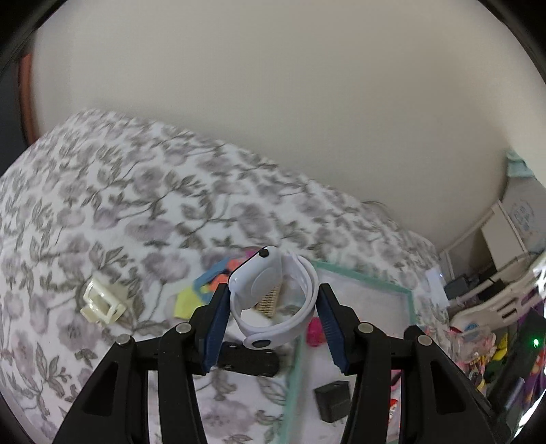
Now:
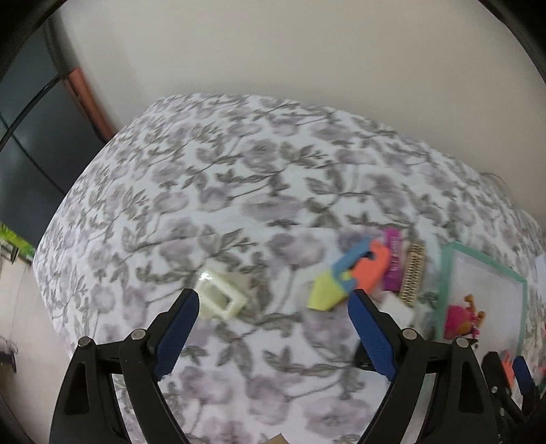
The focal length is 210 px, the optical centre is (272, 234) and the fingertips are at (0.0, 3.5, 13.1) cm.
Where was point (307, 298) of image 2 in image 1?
[173, 308]
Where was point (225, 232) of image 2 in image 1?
[110, 248]
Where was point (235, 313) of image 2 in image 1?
[116, 319]
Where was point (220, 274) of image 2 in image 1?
[104, 285]
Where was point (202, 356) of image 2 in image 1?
[92, 359]
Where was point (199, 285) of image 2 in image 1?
[87, 294]
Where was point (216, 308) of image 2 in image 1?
[101, 315]
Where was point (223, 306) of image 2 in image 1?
[106, 313]
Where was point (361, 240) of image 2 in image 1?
[222, 260]
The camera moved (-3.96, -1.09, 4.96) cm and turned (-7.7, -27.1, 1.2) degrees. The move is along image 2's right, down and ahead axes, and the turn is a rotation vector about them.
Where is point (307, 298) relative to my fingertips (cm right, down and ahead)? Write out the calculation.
Same point in image 1: (173, 308)
Lens distortion: too large to triangulate
Depth by eye ≈ 22.4 cm
Right of the camera ≈ 3.9 cm
Down from the camera ≈ 7.1 cm
From the fingertips = (right, down, depth) − fingertips = (3.9, 7.1, 22.4) − (0.0, 3.5, 13.1) = (3.9, 3.6, 9.3) cm
Between the fingers? no
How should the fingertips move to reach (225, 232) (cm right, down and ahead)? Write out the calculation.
Same point in image 1: (110, 248)
Lens distortion: too large to triangulate
Depth by eye ≈ 26.9 cm
Right of the camera = (x − centre x) × depth / focal length = (225 − 272) × 26.9 / 210 = -6.0 cm
Down from the camera = (y − centre y) × depth / focal length = (232 − 234) × 26.9 / 210 = -0.3 cm
From the fingertips = (right, down, depth) − fingertips = (-6.0, -0.3, 26.9) − (0.0, 3.5, 13.1) = (-6.0, -3.8, 13.8) cm
Between the fingers? no
